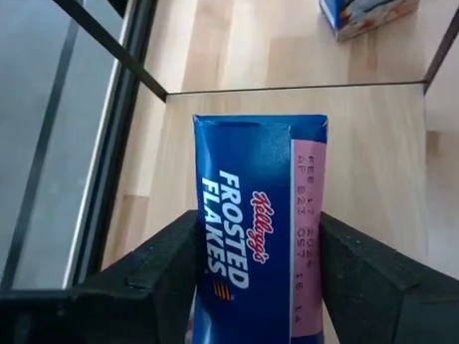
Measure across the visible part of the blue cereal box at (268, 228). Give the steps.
Real size ≈ 3.2 cm
Edge pixels: (204, 228), (318, 229)
Size in pixels = √((318 − 204)² + (229 − 228)²) = 114 px
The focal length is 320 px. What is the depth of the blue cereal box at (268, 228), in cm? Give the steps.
Distance = focal length × real size / size in pixels = 320 × 3.2 / 114 = 9.0 cm
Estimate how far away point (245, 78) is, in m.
0.31
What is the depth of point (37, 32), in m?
1.83
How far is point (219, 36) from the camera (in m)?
0.33
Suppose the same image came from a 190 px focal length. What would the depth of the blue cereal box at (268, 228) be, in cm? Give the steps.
Distance = focal length × real size / size in pixels = 190 × 3.2 / 114 = 5.3 cm
